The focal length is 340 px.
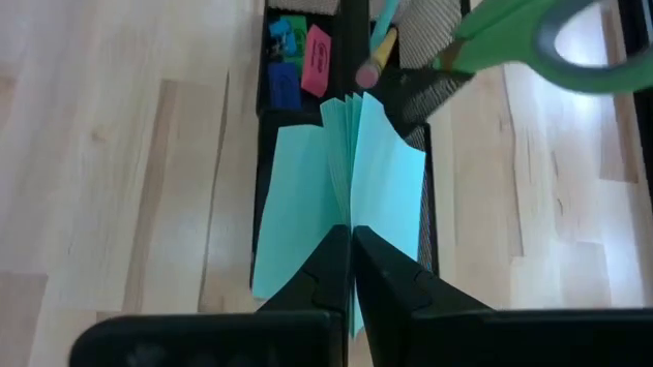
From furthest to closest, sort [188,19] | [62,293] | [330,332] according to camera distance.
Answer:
[188,19]
[62,293]
[330,332]

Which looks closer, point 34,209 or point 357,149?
point 357,149

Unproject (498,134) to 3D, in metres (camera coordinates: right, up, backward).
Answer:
(0.139, 0.039, -0.271)

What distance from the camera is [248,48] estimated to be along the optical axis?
9.84 inches

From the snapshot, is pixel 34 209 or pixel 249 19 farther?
pixel 249 19

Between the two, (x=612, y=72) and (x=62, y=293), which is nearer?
(x=612, y=72)

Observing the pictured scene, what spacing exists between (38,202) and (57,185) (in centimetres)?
1.4

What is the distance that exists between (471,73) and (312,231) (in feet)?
0.34

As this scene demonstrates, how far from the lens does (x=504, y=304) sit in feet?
0.79

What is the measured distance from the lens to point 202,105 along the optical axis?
23.5 cm

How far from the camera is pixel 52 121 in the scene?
21.5 centimetres

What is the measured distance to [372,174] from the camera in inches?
4.64

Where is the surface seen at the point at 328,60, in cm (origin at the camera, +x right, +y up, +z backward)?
(0.2, 9.0, -24.5)

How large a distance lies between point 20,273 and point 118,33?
0.17m

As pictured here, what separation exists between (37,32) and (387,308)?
289 millimetres

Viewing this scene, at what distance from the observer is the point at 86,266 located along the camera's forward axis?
0.20 m

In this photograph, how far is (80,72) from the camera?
225mm

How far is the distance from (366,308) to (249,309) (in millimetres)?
144

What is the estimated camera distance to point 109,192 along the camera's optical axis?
21.2 centimetres

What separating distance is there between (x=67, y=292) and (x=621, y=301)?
385 millimetres

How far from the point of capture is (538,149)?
10.79 inches

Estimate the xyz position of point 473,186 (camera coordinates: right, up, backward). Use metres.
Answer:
(0.113, -0.002, -0.257)

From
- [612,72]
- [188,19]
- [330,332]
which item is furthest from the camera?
[188,19]
